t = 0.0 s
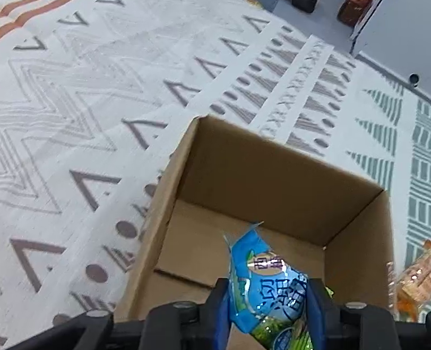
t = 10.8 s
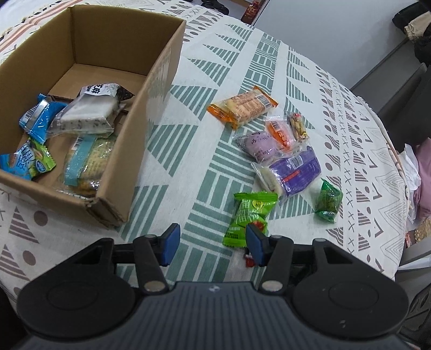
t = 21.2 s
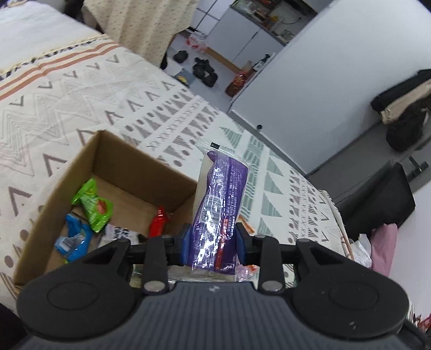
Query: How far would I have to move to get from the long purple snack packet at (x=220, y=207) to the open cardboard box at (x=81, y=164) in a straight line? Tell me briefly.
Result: Roughly 170 millimeters.
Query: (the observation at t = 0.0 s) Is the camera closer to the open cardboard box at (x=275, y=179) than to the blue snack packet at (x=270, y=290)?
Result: No
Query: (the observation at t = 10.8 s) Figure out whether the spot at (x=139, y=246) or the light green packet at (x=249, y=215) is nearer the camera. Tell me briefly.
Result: That's the spot at (x=139, y=246).
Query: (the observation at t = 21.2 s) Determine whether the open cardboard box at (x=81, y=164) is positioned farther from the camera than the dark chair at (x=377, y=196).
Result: No
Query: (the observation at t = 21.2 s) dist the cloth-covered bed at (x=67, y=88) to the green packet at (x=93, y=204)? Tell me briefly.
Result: Approximately 309 millimeters.
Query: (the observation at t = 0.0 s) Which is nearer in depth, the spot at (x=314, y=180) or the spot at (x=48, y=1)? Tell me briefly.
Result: The nearer one is the spot at (x=314, y=180).
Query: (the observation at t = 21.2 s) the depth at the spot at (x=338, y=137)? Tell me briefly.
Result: The camera is 1416 millimeters from the spot at (x=338, y=137).
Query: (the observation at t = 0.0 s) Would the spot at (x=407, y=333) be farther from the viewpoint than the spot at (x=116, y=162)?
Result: No
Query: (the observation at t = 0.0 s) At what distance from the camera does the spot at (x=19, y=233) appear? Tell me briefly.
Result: That's 278 millimeters.
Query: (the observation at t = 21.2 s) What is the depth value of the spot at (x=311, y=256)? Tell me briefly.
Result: The camera is 77 millimeters from the spot at (x=311, y=256).
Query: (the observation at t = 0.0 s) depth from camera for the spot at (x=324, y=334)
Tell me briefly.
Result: I'd estimate 93 millimeters.
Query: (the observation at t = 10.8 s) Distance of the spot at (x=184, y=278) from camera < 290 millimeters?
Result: Yes
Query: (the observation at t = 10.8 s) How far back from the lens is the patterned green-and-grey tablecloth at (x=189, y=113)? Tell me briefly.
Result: I'd estimate 235 millimeters.
